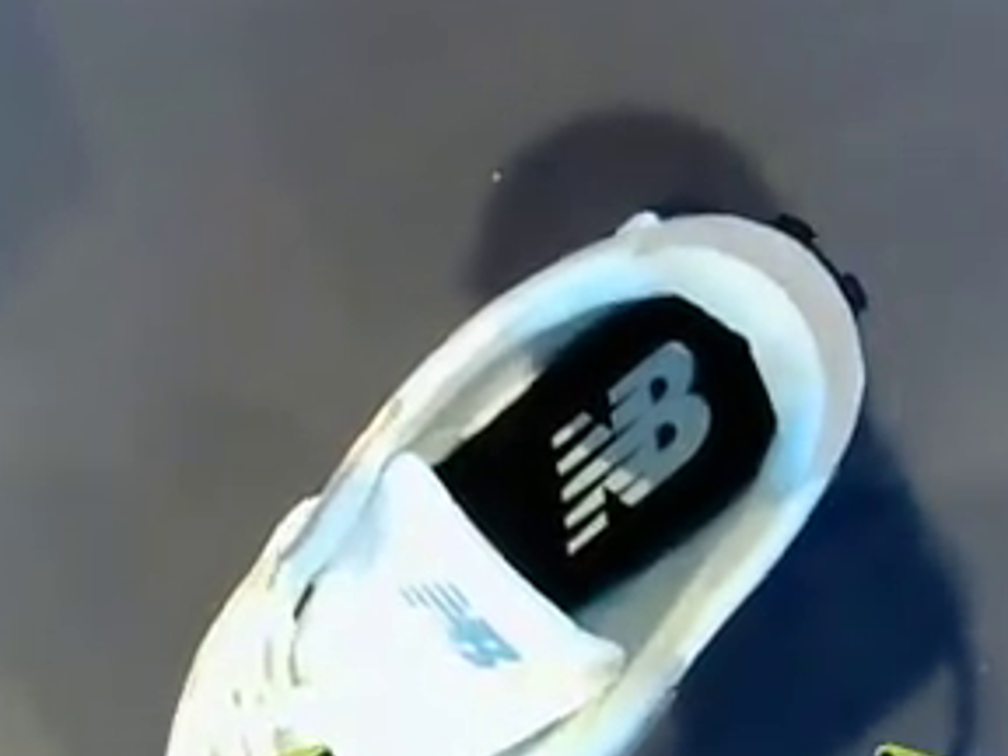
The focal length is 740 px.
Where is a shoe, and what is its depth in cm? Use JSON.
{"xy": [530, 551], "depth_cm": 20.2}
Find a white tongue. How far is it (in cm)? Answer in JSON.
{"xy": [418, 621], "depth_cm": 15.8}
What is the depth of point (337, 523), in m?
0.158
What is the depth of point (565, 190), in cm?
23.2
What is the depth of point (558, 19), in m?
0.222
